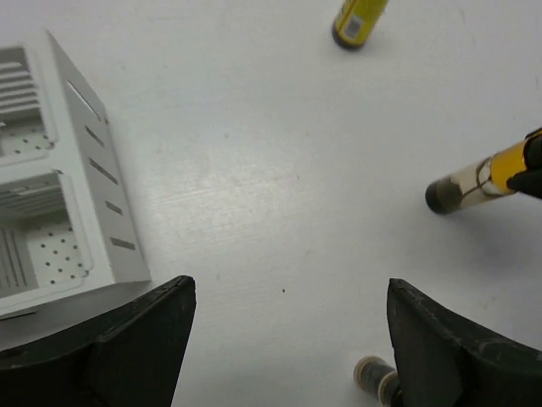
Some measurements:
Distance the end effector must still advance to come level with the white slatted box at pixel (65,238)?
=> 148 millimeters
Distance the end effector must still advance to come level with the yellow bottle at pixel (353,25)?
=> 364 millimeters
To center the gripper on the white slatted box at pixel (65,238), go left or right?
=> left
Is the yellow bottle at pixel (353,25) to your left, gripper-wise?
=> no
